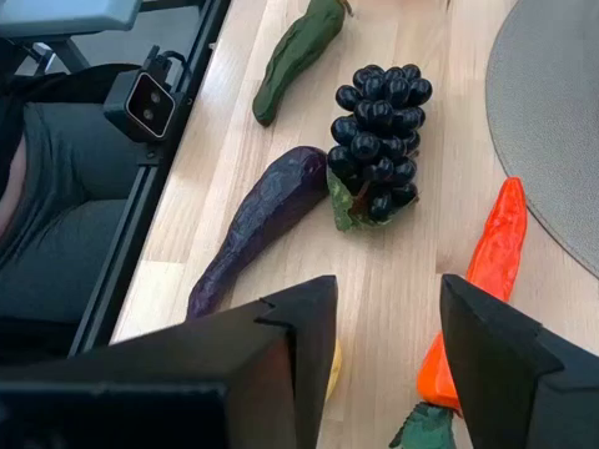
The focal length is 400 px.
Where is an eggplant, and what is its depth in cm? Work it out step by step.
Pixel: (256, 225)
Opposite edges: (193, 288), (324, 153)
Size in pixels = √((324 − 193)² + (288 − 153)²) = 188 px
Physical size ≈ 13.2 cm
Distance from the camera = focal length × physical size / size in pixels = 400 × 13.2 / 188 = 28.1 cm
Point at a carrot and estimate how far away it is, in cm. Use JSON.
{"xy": [492, 270], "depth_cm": 23.2}
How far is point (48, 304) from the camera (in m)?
0.49
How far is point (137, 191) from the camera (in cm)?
34.1
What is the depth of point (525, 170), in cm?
27.7
